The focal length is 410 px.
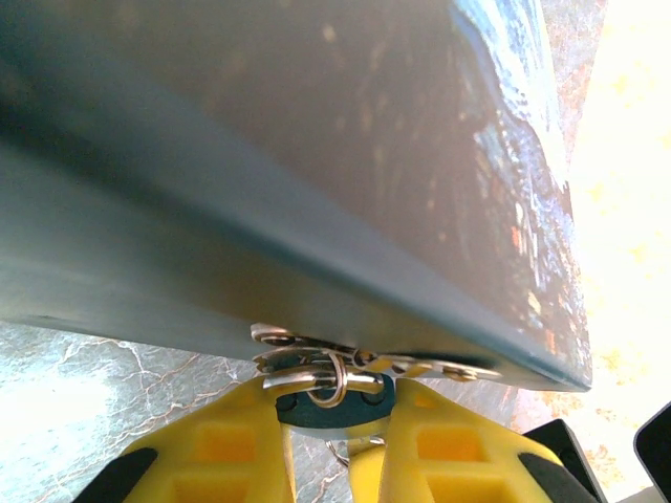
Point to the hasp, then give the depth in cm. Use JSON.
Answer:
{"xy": [430, 367], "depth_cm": 8.7}

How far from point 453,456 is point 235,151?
0.205 ft

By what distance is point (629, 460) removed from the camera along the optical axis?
1.675 feet

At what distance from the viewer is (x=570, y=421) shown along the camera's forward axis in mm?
554

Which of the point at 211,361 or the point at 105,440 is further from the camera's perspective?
the point at 211,361

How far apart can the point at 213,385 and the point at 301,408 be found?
0.289 ft

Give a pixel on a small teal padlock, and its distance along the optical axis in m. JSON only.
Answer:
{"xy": [315, 411], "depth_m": 0.083}

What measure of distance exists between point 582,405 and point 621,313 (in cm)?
13.2

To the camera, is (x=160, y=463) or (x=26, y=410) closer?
(x=160, y=463)

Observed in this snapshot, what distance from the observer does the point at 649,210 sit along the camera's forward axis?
51.2cm

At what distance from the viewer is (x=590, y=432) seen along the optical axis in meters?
0.539

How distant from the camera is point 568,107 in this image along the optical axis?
1.443ft

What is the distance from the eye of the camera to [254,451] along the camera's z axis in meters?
0.067

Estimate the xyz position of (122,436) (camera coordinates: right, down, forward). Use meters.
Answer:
(-0.069, 0.061, 0.135)

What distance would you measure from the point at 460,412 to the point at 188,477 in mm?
47

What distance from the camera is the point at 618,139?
0.537 meters

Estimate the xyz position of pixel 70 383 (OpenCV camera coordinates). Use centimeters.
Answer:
(-7.6, 3.8, 11.9)

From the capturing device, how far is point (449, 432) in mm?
71

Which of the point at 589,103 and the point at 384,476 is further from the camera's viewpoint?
the point at 589,103
